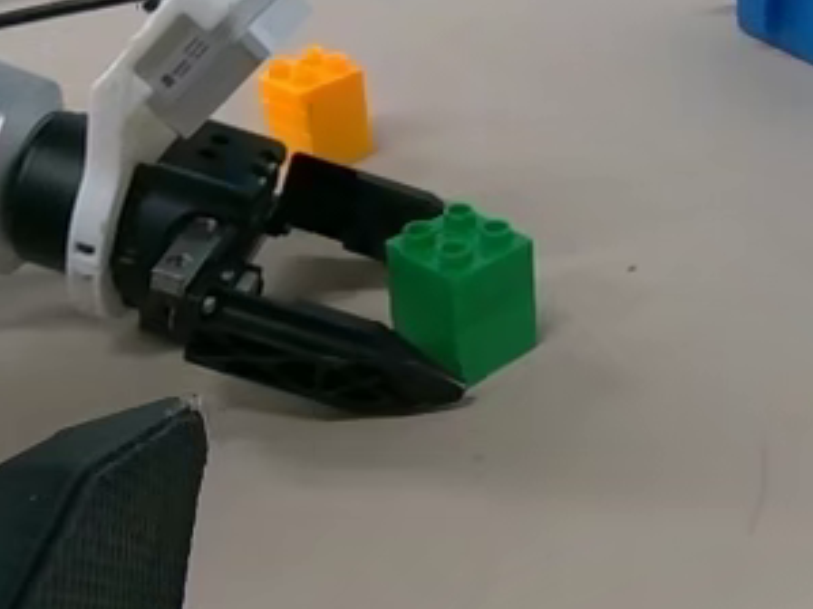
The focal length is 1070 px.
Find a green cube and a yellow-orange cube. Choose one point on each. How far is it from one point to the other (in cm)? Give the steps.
Green cube: pixel (460, 267), depth ≈ 29.0 cm
Yellow-orange cube: pixel (314, 91), depth ≈ 41.3 cm
Gap in the image plane ≈ 9.5 cm
Depth gap = 41.3 - 29.0 = 12.3 cm
Total distance = √(gap in the image plane² + depth gap²) = √(9.5² + 12.3²) = 15.5 cm
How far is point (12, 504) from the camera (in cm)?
7.3
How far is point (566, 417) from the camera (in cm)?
28.6
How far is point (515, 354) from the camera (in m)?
0.31
